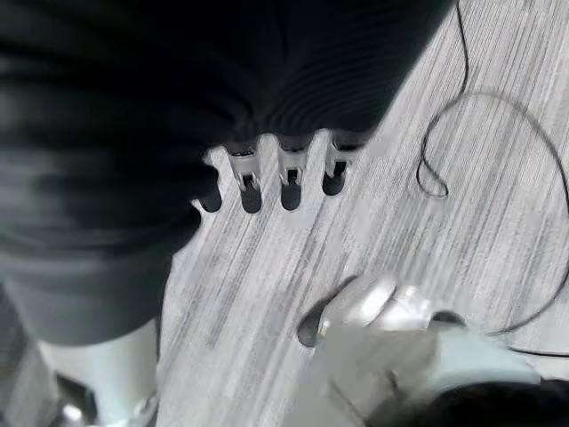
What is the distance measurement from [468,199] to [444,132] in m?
0.149

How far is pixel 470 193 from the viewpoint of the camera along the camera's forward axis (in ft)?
1.918

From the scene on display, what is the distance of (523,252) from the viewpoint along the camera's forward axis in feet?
1.883

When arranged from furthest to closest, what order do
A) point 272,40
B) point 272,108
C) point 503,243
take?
point 503,243, point 272,108, point 272,40

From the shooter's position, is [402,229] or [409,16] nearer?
[409,16]

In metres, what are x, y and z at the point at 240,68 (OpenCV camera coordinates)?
(-0.007, -0.034, 0.061)

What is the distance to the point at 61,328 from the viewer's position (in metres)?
0.067

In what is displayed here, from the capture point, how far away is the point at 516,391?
19.5 cm

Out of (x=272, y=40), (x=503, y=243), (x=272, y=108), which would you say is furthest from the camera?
(x=503, y=243)

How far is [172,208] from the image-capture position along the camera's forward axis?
0.061 metres

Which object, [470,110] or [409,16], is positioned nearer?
[409,16]

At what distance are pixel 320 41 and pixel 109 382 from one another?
0.132m

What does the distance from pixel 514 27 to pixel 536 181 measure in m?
0.338

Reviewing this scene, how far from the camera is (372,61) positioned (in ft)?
0.239

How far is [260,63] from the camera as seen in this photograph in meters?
0.065

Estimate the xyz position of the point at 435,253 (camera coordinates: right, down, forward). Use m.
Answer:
(0.335, 0.055, 0.575)

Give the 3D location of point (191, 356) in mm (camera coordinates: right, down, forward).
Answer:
(-167, 272, 593)

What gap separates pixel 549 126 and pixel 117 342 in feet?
2.809

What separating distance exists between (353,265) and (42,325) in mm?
568

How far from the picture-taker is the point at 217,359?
0.592 m

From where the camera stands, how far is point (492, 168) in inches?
23.33

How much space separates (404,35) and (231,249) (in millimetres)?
550

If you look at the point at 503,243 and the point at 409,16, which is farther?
the point at 503,243
